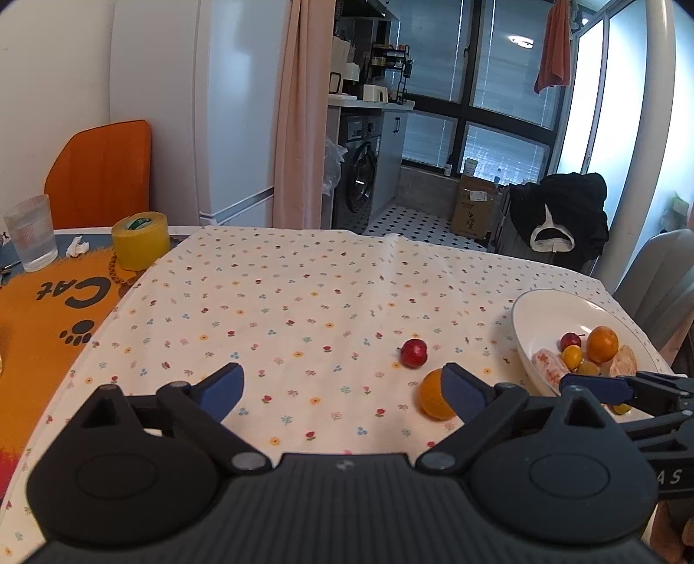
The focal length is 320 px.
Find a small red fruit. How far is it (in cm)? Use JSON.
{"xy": [413, 353], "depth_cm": 26.2}
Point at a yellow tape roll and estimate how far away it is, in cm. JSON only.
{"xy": [141, 235], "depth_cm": 33.7}
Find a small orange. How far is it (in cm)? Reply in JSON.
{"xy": [432, 402], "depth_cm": 21.8}
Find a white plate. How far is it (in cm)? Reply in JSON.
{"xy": [543, 314], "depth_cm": 30.4}
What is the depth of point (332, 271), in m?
0.389
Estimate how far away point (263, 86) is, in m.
0.856
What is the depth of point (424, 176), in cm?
258.4
